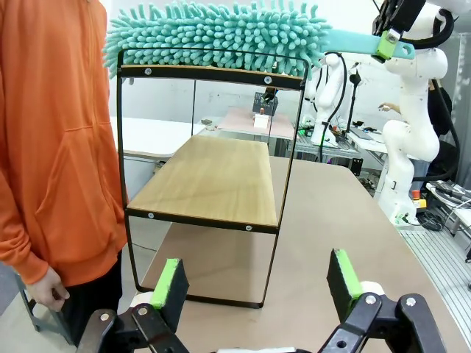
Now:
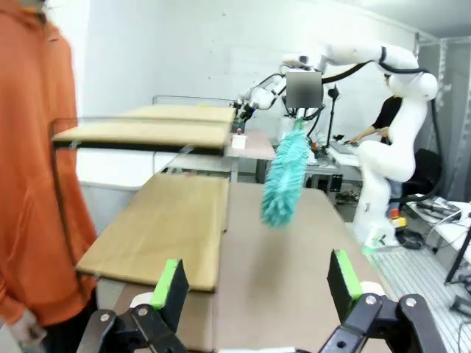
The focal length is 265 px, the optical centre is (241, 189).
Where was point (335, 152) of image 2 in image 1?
[356, 137]
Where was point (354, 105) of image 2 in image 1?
[373, 93]
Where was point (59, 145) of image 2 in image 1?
[129, 73]
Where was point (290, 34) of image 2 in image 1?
hidden
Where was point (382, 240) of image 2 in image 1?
[405, 217]
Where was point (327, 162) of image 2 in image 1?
[348, 146]
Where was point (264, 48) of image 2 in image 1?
hidden
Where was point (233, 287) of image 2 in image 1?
[272, 246]
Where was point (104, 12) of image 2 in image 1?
out of view
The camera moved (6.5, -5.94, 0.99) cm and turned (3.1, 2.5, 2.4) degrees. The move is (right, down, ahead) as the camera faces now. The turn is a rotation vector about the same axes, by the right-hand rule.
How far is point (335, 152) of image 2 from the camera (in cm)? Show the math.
In image 1: (356, 137)
Lens distortion: too large to triangulate
Depth by eye ≈ 222.0 cm
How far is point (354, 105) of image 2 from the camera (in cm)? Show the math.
In image 1: (373, 93)
Lens distortion: too large to triangulate
Depth by eye ≈ 338.3 cm
